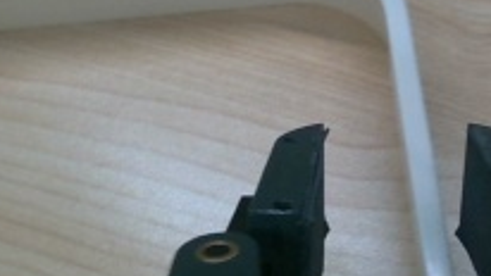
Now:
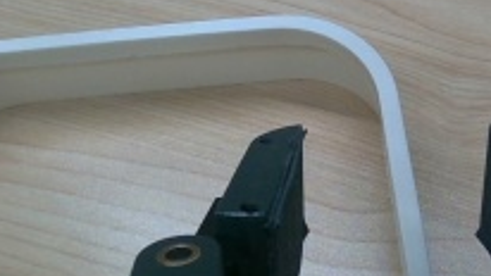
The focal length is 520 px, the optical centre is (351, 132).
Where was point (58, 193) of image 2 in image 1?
[37, 127]
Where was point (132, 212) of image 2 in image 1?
[116, 148]
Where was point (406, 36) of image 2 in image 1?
out of view
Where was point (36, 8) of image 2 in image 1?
out of view
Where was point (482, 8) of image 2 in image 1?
out of view
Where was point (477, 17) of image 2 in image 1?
out of view
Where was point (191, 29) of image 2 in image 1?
out of view
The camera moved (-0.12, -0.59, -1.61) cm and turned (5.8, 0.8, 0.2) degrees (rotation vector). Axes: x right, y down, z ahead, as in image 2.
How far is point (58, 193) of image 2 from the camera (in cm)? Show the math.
Same point in image 1: (37, 127)
Lens distortion: small
With the camera's turn undone = (37, 127) rotated by (-5.8, -0.8, -0.2) degrees = (26, 181)
Disparity in x = 26 - 58 = -32 px
Pixels from centre = 26 - 351 = -325 px
Depth = (focal length * move right - pixels from centre * move ahead) / disparity = (520 * (-0.12) - (-325) * (-1.61)) / (-32) = (-62.4 - 523.25) / (-32) = -585.65 / (-32) = 18.3 cm
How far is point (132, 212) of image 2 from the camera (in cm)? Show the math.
Same point in image 1: (116, 148)
Lens distortion: small
With the camera's turn undone = (116, 148) rotated by (-5.8, -0.8, -0.2) degrees = (105, 202)
Disparity in x = 105 - 132 = -27 px
Pixels from centre = 105 - 351 = -246 px
Depth = (focal length * move right - pixels from centre * move ahead) / disparity = (520 * (-0.12) - (-246) * (-1.61)) / (-27) = (-62.4 - 396.06) / (-27) = -458.46 / (-27) = 17.0 cm
